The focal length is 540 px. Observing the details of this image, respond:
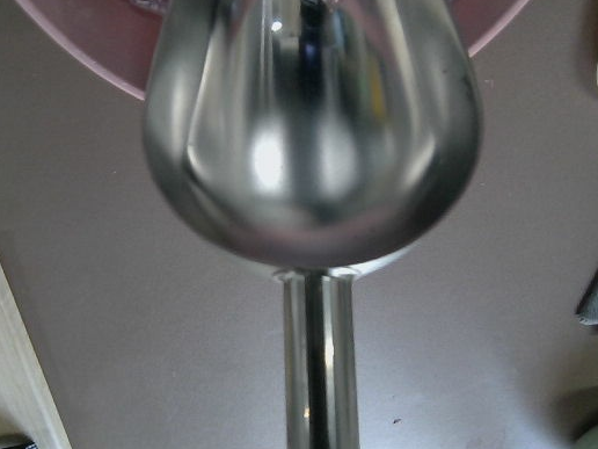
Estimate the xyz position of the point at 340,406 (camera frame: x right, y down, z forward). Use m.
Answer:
(0.008, 0.035, 0.103)

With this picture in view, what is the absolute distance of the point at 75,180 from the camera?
0.30 m

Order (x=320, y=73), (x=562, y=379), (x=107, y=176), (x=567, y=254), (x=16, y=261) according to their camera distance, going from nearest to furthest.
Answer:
(x=320, y=73) → (x=107, y=176) → (x=16, y=261) → (x=567, y=254) → (x=562, y=379)

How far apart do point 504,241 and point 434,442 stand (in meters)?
0.22

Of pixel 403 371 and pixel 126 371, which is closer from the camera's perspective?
pixel 126 371

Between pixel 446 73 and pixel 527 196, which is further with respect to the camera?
pixel 527 196

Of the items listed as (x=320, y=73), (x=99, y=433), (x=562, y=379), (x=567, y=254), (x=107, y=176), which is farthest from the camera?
(x=562, y=379)

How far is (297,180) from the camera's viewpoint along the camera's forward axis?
0.11 meters

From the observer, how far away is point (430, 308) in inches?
15.27

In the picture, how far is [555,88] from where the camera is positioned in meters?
0.31

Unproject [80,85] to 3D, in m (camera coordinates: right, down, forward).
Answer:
(-0.113, -0.072, 0.273)

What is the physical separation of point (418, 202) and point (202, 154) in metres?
0.05

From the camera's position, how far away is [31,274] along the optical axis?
331 millimetres

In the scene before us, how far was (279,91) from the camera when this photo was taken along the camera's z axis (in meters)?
0.11

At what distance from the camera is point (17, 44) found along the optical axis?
10.19 inches

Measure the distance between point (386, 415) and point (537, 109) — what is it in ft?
0.89

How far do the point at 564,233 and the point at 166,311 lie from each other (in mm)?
273

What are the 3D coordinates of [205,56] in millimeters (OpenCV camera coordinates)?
(-21, -37, 118)

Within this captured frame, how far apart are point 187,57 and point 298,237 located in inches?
1.89

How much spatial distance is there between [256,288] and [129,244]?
0.09 m

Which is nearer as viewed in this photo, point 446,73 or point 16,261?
point 446,73

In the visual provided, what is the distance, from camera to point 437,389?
439 mm

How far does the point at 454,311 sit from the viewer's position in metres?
0.39
